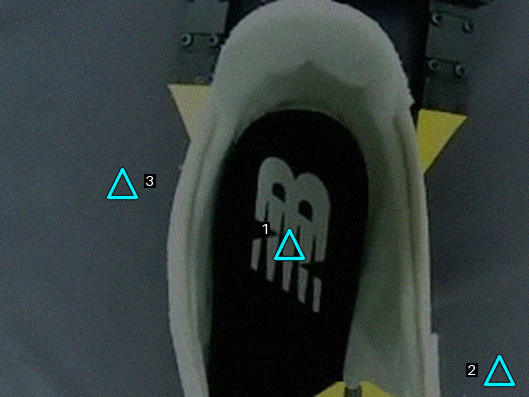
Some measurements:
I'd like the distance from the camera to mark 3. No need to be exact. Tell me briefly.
Along the camera's viewing axis, mark 3 is 21 centimetres out.
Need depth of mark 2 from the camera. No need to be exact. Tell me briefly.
Mark 2 sits 18 centimetres from the camera.
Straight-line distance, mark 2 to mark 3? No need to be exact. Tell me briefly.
The distance of mark 2 from mark 3 is about 22 centimetres.
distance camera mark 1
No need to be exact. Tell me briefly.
Mark 1 is at a depth of 16 centimetres.
